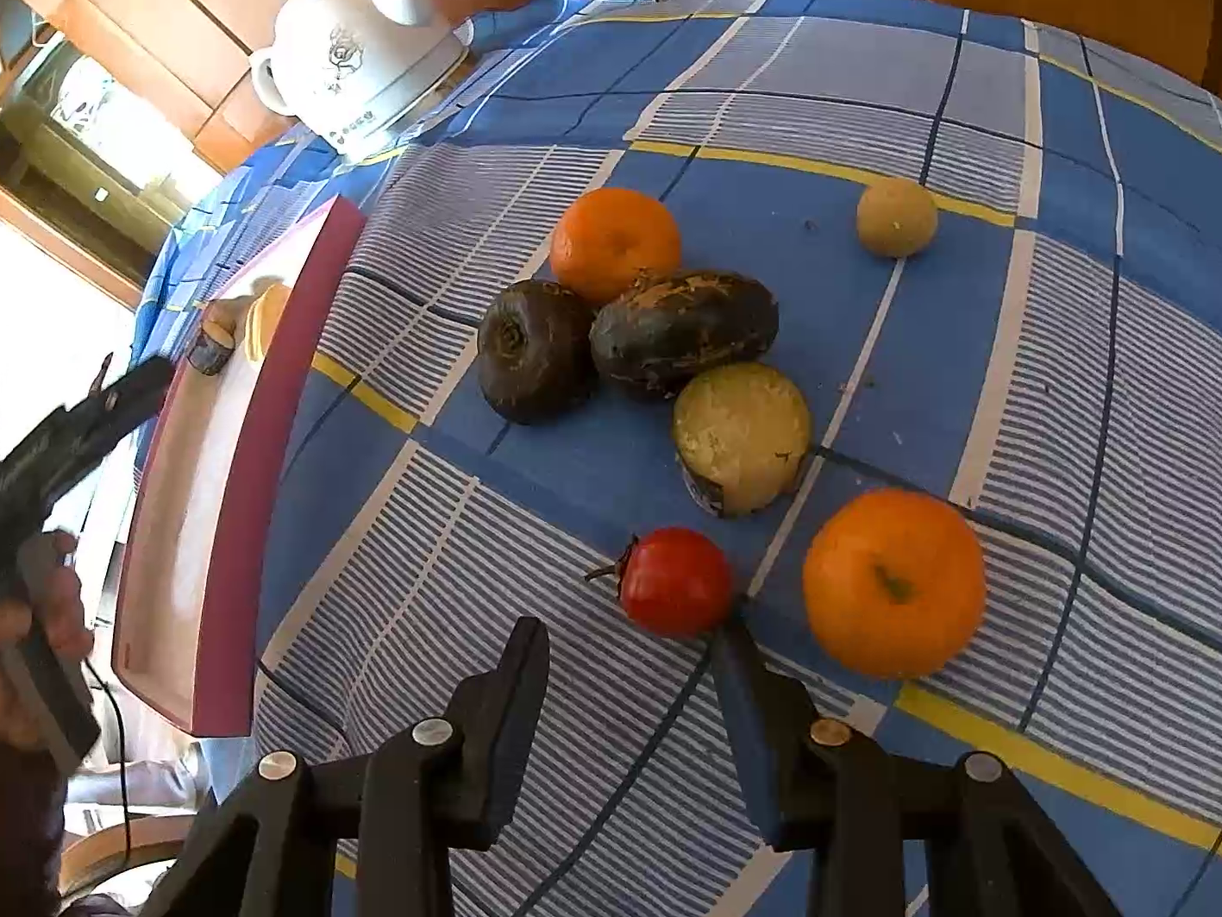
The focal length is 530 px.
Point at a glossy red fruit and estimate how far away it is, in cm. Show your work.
Position in the image: (672, 574)
Endpoints: (631, 543), (717, 623)
Apparent size = √((717 - 631)² + (623 - 543)²) = 117 px
Physical size ≈ 2.7 cm
Distance from the camera = focal length · physical size / apparent size = 530 · 2.7 / 117 = 12.2 cm
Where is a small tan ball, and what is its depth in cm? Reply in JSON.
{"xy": [897, 211], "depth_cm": 13.1}
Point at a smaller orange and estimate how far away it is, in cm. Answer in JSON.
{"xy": [619, 235], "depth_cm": 14.6}
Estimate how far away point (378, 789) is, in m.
0.062
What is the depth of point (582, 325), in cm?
14.8
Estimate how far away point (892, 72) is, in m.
0.168
